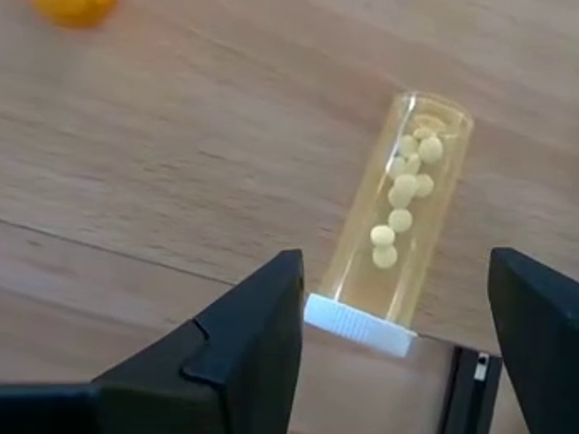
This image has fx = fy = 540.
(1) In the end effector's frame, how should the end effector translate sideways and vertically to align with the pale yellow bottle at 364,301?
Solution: 0.8 cm to the left, 2.5 cm down
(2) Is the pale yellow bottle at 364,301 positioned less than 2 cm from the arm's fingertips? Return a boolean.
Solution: false
